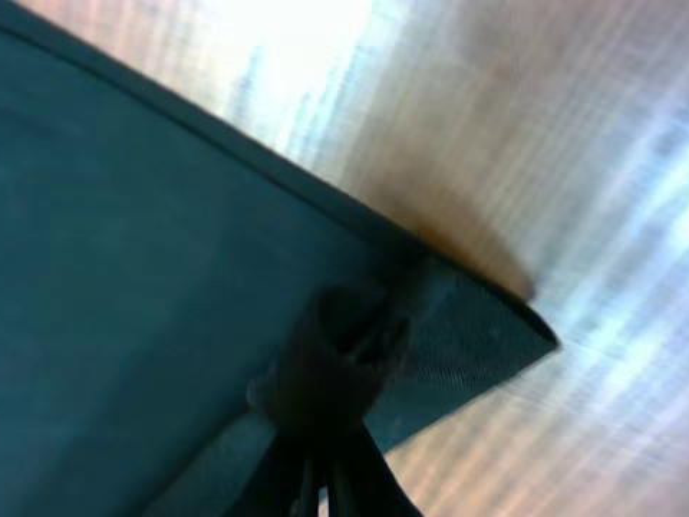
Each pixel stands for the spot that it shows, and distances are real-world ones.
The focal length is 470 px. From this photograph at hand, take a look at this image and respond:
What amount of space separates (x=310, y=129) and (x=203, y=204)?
0.04m

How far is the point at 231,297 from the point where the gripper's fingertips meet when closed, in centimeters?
6.9

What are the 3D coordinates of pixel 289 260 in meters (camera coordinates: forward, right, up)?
(0.143, -0.017, -0.001)

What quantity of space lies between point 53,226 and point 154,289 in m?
0.04

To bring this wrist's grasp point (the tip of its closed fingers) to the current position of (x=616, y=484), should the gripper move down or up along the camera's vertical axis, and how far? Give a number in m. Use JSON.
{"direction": "down", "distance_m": 0.040}

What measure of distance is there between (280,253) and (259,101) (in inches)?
1.76

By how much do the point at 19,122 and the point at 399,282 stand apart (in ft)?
0.41

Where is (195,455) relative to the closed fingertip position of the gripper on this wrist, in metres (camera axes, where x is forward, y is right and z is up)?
(0.092, -0.056, -0.046)

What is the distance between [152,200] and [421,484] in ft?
0.46

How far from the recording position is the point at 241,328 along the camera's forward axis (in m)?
0.16

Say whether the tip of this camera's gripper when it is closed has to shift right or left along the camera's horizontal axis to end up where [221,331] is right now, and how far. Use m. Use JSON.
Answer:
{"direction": "left", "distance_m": 0.037}

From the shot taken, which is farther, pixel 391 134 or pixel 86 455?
pixel 86 455

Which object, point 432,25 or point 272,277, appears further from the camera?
point 272,277

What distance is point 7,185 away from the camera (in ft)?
0.48

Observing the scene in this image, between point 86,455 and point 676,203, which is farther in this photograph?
point 86,455

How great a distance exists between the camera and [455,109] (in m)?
0.12

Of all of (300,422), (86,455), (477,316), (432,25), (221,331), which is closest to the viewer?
(300,422)

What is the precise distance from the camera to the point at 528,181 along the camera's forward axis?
0.12 metres

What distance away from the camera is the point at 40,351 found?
6.94 inches

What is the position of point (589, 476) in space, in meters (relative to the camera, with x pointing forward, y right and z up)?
(0.158, 0.081, -0.072)

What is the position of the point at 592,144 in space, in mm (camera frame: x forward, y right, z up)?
(116, 60, 28)

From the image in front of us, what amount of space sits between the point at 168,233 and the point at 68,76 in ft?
0.17

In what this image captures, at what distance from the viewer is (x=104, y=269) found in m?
0.15

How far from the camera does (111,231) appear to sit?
5.82 inches

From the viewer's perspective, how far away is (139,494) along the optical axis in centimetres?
20.3

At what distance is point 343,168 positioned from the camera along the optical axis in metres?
0.13

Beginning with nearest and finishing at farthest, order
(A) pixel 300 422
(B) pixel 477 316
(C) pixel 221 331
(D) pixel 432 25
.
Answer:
1. (A) pixel 300 422
2. (D) pixel 432 25
3. (B) pixel 477 316
4. (C) pixel 221 331
